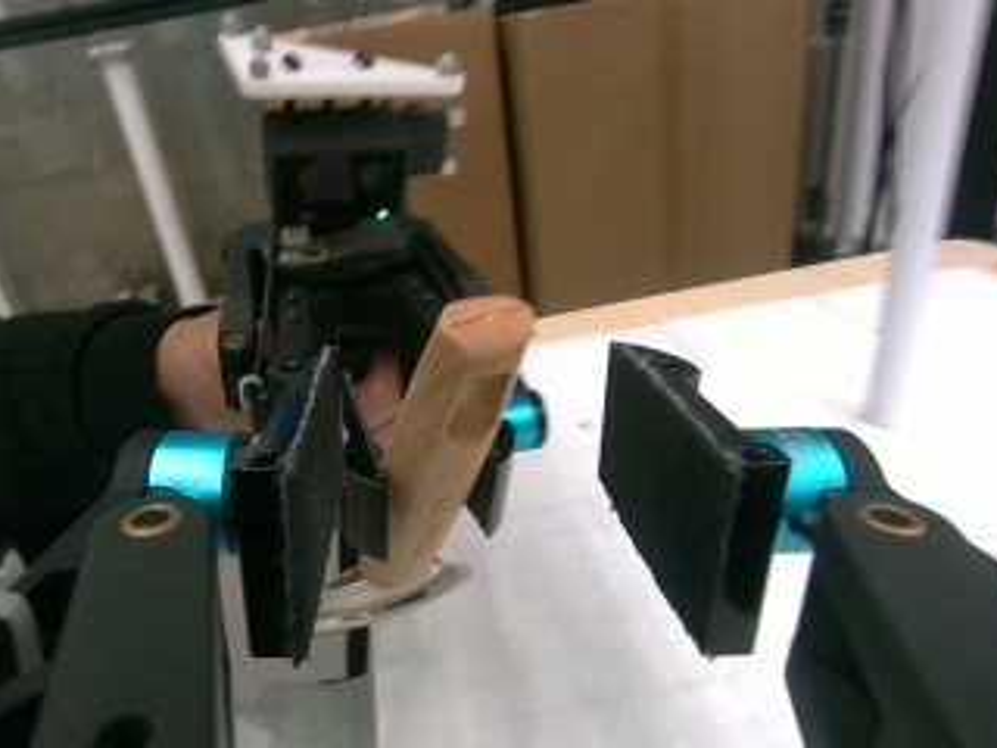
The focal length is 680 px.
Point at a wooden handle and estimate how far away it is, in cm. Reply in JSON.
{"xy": [447, 419], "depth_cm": 11.6}
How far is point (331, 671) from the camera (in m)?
0.299
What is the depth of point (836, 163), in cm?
182.0
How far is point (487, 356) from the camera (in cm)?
10.7
